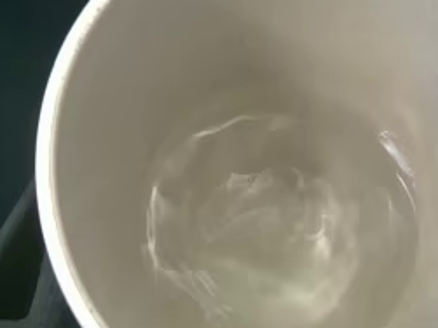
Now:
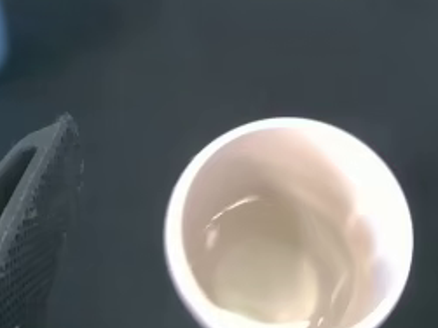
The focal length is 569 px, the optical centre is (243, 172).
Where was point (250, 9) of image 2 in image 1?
out of view
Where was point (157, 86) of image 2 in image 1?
out of view
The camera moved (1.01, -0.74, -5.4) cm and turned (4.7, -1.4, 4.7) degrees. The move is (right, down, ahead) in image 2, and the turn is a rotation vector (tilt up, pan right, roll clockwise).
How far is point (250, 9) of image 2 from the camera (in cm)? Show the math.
In image 1: out of view, so can't triangulate
Depth by eye: about 34.6 cm
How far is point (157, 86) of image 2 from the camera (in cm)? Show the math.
In image 1: out of view, so can't triangulate
Depth by eye: about 32.0 cm
